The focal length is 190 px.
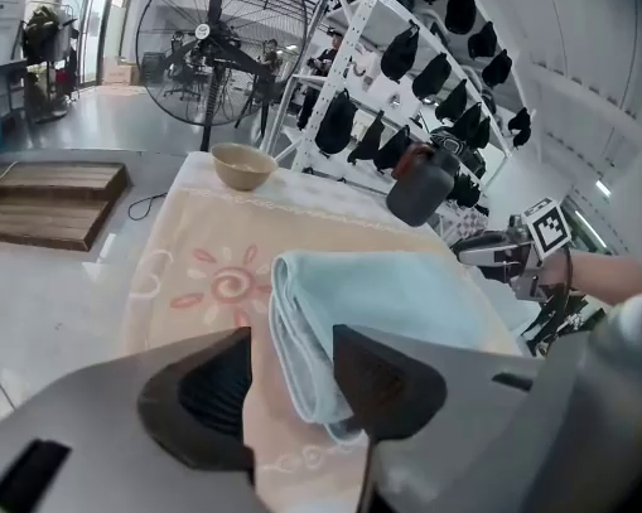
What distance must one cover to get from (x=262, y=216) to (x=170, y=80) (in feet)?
13.377

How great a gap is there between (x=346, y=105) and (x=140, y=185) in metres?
1.560

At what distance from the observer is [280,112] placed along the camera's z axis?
1036 mm

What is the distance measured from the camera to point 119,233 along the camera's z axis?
0.774m

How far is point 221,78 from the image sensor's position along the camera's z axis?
1.804ft

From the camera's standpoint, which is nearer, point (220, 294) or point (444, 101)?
point (220, 294)

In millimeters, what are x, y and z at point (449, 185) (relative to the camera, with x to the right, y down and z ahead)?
(343, -175, 440)

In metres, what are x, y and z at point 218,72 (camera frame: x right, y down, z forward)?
(-0.421, -0.799, 0.523)

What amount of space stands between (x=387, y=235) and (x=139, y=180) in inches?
67.02

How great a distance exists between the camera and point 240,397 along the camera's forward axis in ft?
0.301

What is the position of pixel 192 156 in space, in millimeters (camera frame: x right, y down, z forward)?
(-255, -198, 295)

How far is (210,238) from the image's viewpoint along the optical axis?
0.656 feet

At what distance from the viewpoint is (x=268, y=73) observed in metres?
0.526

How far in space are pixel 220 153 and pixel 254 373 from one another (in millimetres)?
332

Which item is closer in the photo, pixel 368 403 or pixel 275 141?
pixel 368 403

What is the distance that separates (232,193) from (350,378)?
293mm

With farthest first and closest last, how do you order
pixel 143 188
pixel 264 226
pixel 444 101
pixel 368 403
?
pixel 143 188 → pixel 444 101 → pixel 264 226 → pixel 368 403

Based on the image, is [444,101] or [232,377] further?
[444,101]

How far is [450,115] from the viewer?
0.776 meters

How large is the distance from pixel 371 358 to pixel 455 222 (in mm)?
2412

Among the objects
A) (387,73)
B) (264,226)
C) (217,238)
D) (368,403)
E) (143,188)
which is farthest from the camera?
(143,188)

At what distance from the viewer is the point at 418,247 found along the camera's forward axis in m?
0.442

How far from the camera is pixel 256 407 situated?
0.398 feet
